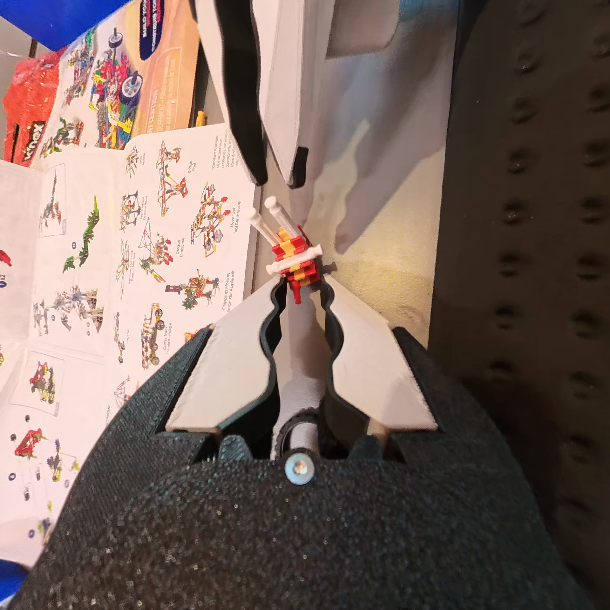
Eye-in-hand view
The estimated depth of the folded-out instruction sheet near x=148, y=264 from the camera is 195 millimetres.
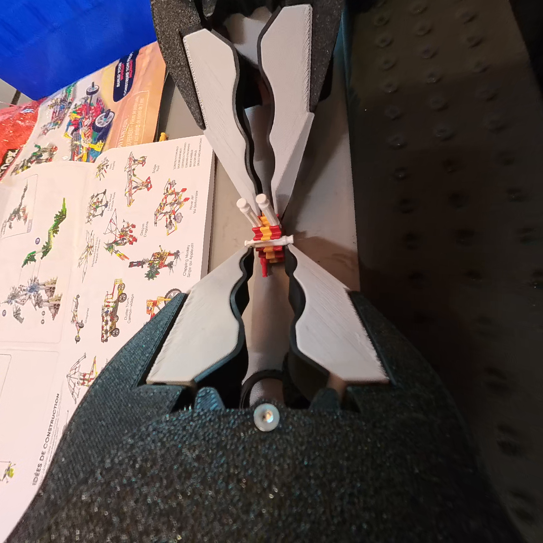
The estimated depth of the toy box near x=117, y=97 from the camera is 264 millimetres.
